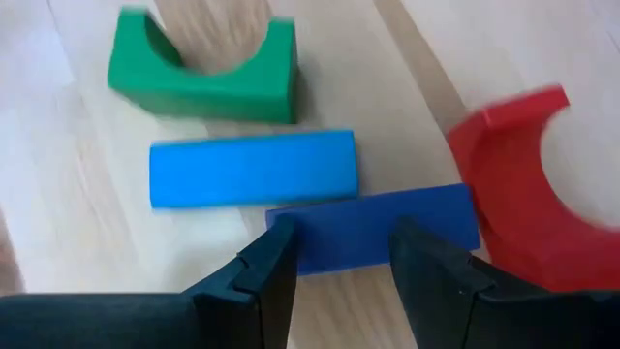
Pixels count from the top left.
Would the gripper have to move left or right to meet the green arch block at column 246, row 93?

left

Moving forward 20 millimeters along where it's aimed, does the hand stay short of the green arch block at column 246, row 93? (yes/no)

no

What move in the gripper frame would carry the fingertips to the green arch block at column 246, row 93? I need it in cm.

left 3.2 centimeters, up 4.6 centimeters, forward 0.9 centimeters

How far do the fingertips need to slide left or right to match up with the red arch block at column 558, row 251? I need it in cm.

right 7.2 centimeters

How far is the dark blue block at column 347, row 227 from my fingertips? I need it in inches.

approximately 0.1 inches

